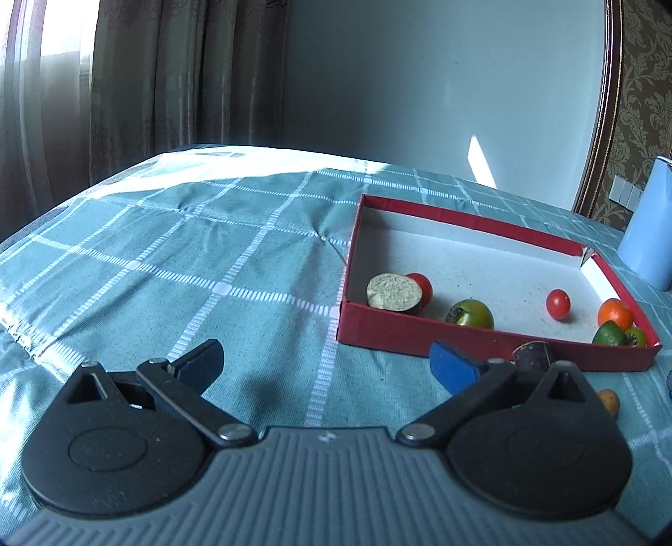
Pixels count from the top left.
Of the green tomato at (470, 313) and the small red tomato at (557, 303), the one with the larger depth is the small red tomato.
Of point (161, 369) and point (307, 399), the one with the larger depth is point (307, 399).
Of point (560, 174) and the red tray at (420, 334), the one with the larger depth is point (560, 174).
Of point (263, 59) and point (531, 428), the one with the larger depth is point (263, 59).
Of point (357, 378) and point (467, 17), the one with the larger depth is point (467, 17).
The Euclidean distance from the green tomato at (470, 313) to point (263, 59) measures 121.7 cm.
